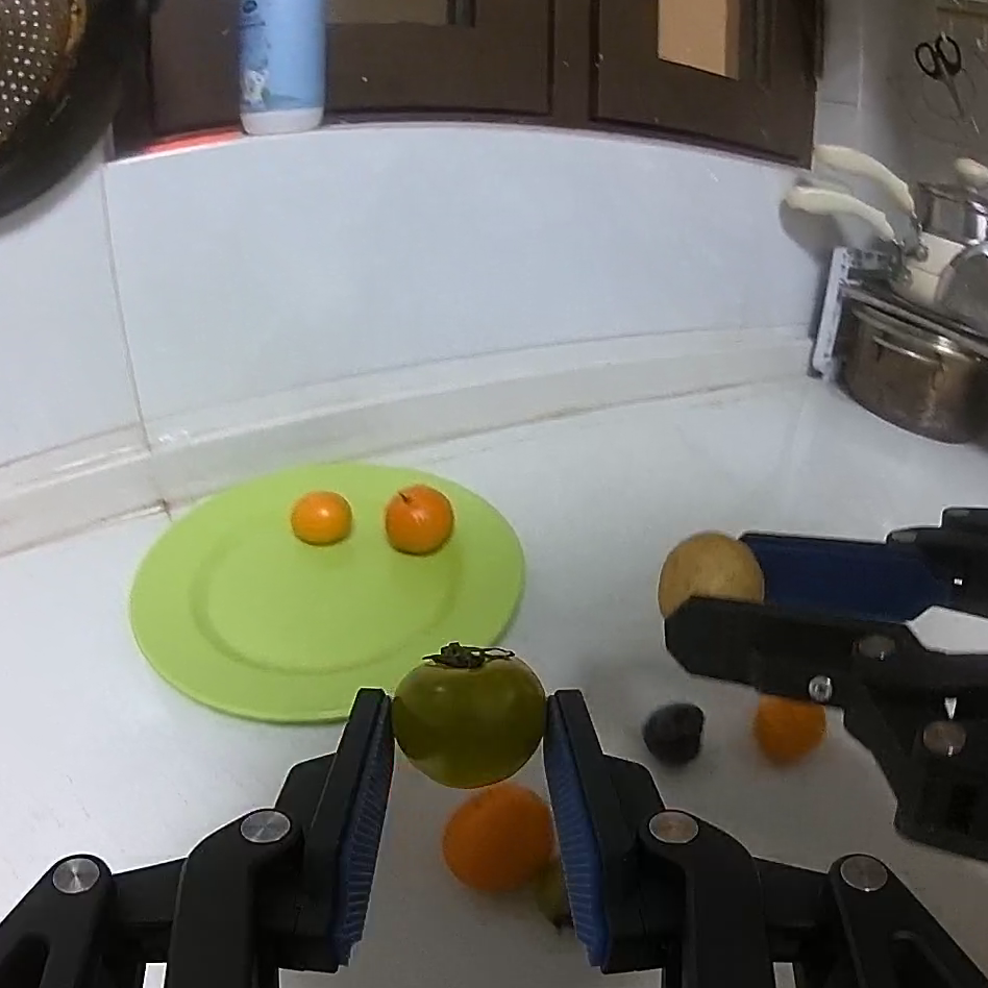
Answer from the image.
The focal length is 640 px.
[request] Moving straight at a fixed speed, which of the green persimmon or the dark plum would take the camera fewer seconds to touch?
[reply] the green persimmon
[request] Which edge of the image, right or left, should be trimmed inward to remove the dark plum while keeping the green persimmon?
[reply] right
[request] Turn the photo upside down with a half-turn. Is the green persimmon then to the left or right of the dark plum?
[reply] right
